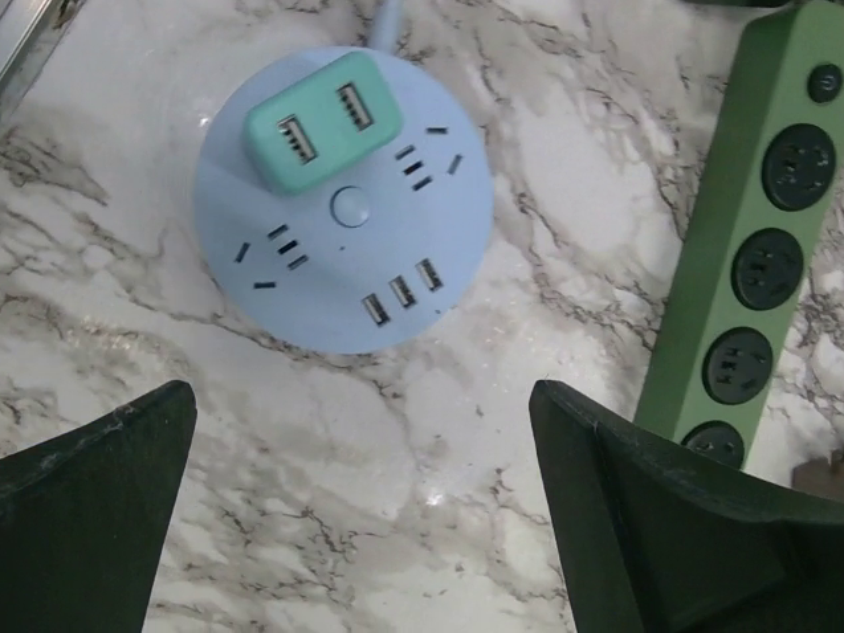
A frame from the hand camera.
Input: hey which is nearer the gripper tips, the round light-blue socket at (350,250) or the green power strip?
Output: round light-blue socket
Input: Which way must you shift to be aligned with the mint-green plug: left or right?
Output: left
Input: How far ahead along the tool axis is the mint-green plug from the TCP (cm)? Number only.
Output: 5.8
